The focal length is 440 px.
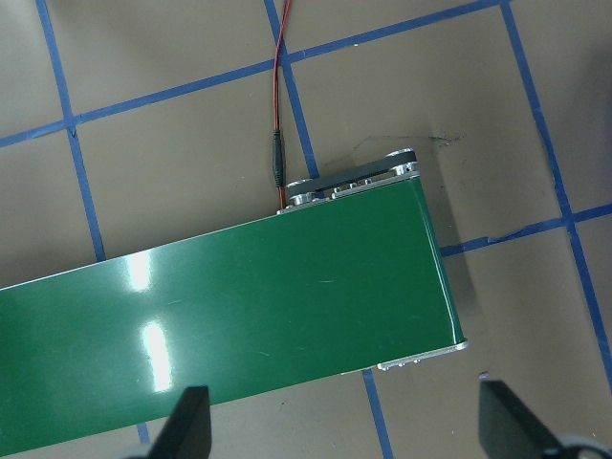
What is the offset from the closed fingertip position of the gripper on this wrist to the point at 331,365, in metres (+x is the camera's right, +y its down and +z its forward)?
(0.006, 0.061, 0.226)

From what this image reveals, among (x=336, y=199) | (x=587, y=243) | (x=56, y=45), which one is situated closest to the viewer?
(x=336, y=199)

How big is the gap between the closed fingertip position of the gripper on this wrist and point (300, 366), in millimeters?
237

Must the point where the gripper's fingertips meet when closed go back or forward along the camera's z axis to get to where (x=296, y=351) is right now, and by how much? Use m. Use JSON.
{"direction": "forward", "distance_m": 0.229}

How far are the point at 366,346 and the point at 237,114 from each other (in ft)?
0.879

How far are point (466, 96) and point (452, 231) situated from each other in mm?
140

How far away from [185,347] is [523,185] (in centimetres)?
36.5

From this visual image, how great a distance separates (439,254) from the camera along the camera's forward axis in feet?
1.275

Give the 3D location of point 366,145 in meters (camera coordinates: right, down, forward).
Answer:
(0.057, -0.084, 0.458)

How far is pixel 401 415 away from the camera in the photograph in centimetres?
44.9

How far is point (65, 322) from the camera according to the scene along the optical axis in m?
0.400

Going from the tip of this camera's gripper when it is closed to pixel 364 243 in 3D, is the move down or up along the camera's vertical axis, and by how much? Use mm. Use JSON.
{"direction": "up", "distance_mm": 45}

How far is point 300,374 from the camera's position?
387 mm

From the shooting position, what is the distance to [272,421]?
1.491 ft

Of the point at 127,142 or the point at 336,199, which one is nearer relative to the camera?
the point at 336,199

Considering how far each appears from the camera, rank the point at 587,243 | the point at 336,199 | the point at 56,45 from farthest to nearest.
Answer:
the point at 56,45 → the point at 587,243 → the point at 336,199

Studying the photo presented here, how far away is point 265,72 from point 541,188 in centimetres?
30.9

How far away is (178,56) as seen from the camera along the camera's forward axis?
1.540ft

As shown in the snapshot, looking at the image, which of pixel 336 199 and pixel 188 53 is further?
pixel 188 53

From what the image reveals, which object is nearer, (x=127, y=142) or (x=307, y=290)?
(x=307, y=290)

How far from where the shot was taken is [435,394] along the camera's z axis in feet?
1.470

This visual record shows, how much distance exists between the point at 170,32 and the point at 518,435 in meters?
0.486

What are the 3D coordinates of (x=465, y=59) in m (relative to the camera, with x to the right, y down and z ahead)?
(0.158, -0.172, 0.455)

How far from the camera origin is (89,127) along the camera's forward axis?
18.59 inches

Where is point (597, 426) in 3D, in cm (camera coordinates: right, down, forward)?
(28.6, 20.1, 44.0)

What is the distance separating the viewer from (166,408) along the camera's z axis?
0.392 meters

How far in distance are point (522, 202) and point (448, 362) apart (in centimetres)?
18.0
